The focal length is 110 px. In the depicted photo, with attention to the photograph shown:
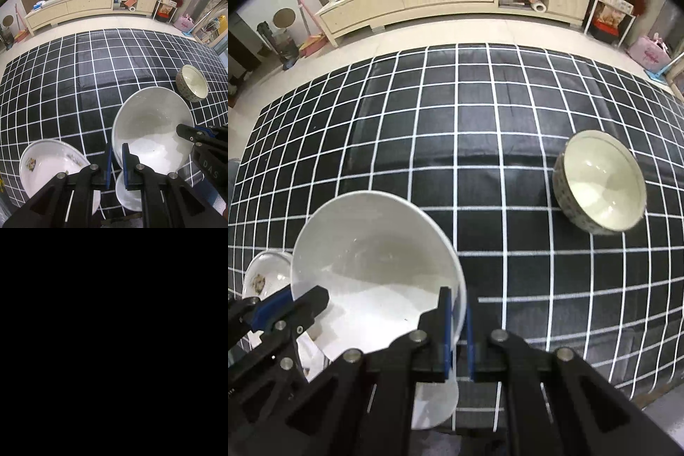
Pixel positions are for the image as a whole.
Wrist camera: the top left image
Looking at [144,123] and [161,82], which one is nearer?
[144,123]

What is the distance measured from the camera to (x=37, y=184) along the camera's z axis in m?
0.17

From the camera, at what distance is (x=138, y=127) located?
6.04 inches

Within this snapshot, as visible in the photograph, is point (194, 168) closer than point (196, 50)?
Yes

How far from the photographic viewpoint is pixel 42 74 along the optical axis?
255 mm

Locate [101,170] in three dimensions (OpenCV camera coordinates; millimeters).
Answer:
(-10, 45, 76)

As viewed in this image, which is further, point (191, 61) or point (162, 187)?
point (191, 61)

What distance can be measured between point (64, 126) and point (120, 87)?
0.529 feet

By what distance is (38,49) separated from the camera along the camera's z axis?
0.916 ft

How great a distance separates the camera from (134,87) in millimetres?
260

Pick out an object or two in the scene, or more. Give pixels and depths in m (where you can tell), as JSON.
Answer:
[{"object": "small white dish", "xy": [129, 196]}, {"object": "decorated plate", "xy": [45, 166], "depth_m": 0.189}, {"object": "large white bowl", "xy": [150, 126], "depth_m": 0.156}, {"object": "tabletop", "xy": [97, 73], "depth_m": 0.262}]

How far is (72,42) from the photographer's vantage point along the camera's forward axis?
0.950 feet

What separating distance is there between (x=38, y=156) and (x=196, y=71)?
1.550 ft

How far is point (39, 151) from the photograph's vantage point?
0.18 meters

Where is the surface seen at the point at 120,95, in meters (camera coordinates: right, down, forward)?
(0.016, -0.045, 0.253)

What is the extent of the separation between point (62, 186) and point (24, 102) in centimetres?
30.1

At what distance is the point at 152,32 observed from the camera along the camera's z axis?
1.082 ft
